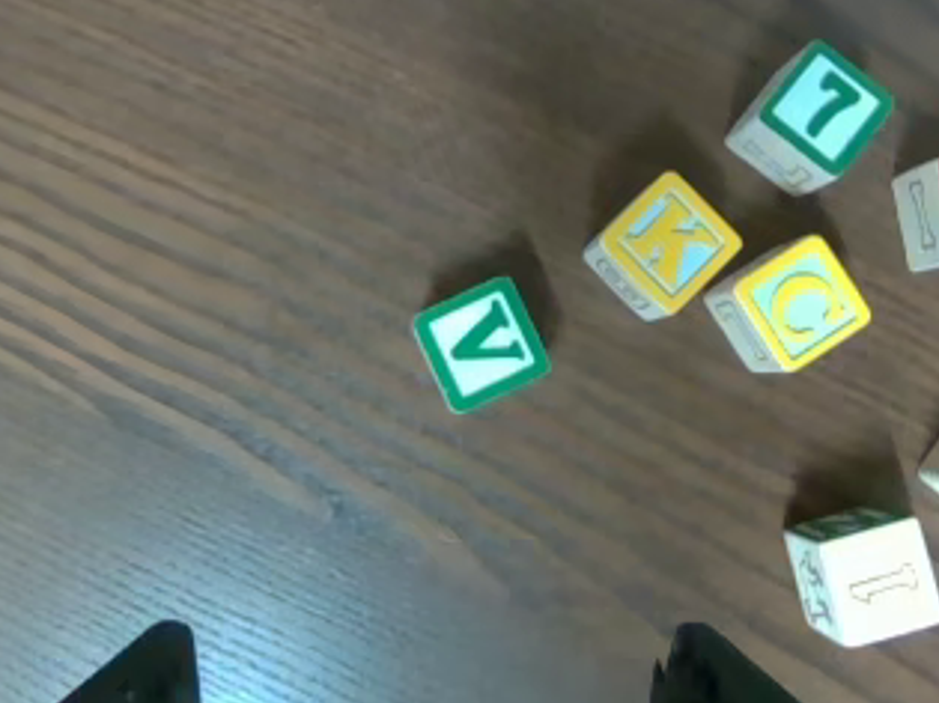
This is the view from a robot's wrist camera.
> If the photo were cut along a vertical line running between the green-faced cube seen at (x=478, y=335) and the yellow-faced cube seen at (x=663, y=248), which piece would hold the green-faced cube seen at (x=478, y=335), the left or right one?
Left.
> Which way would you flick the yellow-faced cube seen at (x=663, y=248), right or left from the camera's view, to widen its gap to the green-faced cube seen at (x=478, y=335)?
Right.
